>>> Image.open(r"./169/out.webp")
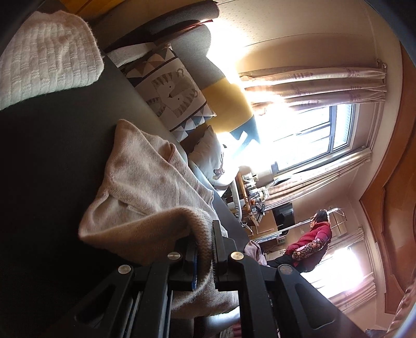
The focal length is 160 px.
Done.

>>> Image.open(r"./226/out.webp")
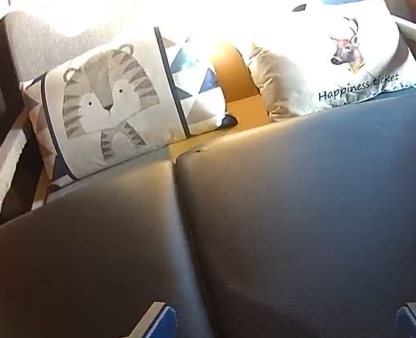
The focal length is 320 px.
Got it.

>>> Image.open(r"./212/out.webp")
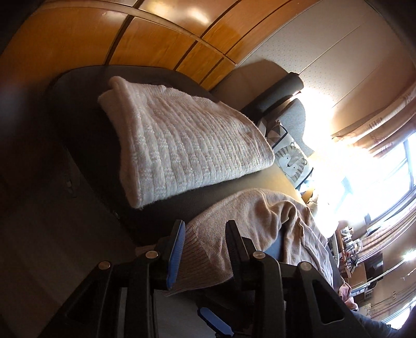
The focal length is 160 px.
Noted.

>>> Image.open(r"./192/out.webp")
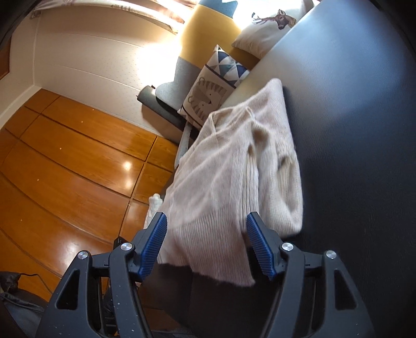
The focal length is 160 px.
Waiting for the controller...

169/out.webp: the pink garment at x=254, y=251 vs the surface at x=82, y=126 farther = the pink garment at x=254, y=251
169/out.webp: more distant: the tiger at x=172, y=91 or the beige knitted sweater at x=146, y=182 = the tiger
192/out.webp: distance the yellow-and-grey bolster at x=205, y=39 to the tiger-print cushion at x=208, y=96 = 36 cm
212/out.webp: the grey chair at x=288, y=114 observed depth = 96 cm
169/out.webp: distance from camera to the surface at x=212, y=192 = 51 cm
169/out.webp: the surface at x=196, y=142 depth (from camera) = 103 cm
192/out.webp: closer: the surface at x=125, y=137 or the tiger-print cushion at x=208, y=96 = the tiger-print cushion at x=208, y=96
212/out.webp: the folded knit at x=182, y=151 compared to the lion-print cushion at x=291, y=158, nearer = the folded knit
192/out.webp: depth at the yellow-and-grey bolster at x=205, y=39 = 66 cm
